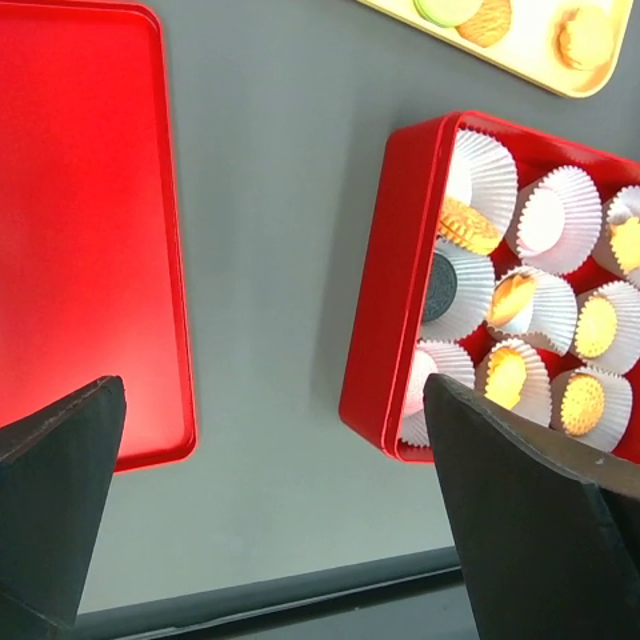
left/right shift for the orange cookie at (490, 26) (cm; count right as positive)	13.8
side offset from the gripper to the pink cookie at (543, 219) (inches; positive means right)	7.5
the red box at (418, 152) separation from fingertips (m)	0.205
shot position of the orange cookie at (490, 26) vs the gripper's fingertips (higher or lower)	higher
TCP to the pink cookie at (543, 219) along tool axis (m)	0.211
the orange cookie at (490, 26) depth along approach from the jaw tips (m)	0.278
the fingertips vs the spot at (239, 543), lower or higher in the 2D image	higher
